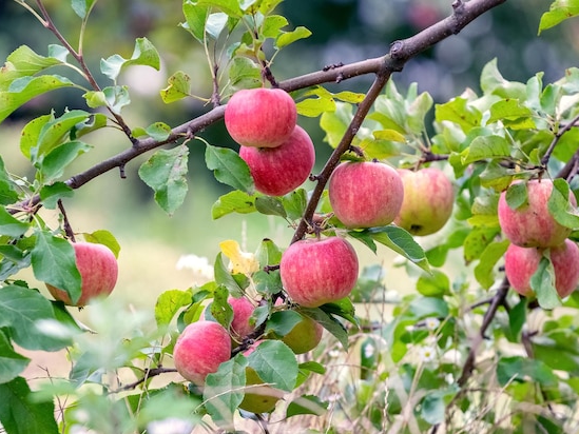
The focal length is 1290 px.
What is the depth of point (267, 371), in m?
1.16
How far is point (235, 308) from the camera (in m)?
1.27
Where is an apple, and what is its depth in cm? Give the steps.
Pixel: (281, 163)
Edges: (252, 177), (313, 149)
Apparent size = √((313 − 252)² + (177 − 149)²) = 67 px
Real size ≈ 6.4 cm
Depth = focal length × real size ÷ apparent size = 1290 × 6.4 ÷ 67 = 123.2 cm
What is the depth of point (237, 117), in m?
1.18
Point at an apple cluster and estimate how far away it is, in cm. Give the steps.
Pixel: (538, 240)
Edges: (519, 182), (560, 296)
Apparent size = √((560 − 519)² + (296 − 182)²) = 121 px
Real size ≈ 12.9 cm
Depth = focal length × real size ÷ apparent size = 1290 × 12.9 ÷ 121 = 137.5 cm
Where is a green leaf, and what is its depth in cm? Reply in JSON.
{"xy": [18, 98], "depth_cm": 118.1}
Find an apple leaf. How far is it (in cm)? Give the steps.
Pixel: (56, 264)
Edges: (35, 231), (77, 300)
Apparent size = √((77 − 35)² + (300 − 231)²) = 81 px
Real size ≈ 7.0 cm
Depth = focal length × real size ÷ apparent size = 1290 × 7.0 ÷ 81 = 111.5 cm
